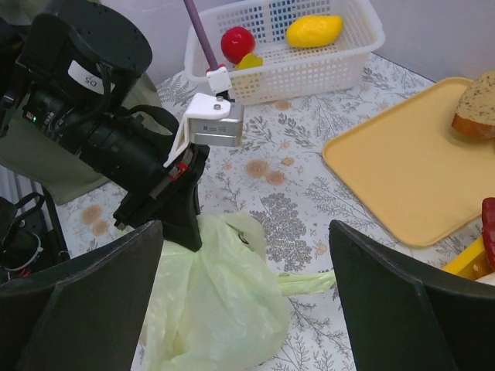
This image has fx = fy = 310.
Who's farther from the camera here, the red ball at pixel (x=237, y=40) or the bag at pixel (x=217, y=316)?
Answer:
the red ball
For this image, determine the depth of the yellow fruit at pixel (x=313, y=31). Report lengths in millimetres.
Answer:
about 629 mm
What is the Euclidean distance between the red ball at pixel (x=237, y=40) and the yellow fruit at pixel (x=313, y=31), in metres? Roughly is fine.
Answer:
about 0.16 m
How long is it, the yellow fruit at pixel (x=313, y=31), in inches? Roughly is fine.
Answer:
about 5 in
